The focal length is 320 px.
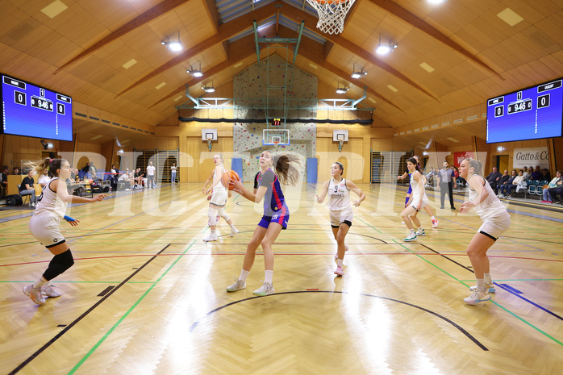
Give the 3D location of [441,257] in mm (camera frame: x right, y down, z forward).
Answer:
(2886, 1265, 5855)

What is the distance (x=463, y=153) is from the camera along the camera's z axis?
851 inches

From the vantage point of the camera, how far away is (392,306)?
381 centimetres

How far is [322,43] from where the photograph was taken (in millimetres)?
20656

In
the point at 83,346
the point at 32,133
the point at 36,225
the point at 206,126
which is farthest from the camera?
the point at 206,126

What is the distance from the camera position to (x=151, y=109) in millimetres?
22000

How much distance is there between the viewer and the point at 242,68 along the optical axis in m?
24.9

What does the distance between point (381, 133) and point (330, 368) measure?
26164 mm

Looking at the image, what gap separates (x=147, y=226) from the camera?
8703mm

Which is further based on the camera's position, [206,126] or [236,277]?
[206,126]

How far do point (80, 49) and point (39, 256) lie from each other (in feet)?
31.5

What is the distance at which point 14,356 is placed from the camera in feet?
9.06

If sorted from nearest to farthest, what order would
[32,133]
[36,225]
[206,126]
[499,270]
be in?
[36,225] < [499,270] < [32,133] < [206,126]

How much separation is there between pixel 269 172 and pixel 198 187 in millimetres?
18301

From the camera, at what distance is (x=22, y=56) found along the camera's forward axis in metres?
10.7

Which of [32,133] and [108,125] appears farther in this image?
[108,125]

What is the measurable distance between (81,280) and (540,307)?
5905 millimetres

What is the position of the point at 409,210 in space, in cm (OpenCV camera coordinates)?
(281, 51, 713)

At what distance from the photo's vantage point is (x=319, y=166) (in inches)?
1040

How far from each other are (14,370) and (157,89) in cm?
1901

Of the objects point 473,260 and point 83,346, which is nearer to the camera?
point 83,346

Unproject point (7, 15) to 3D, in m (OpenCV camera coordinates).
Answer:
(-7.49, -4.70, 8.88)

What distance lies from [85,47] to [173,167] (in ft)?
42.4
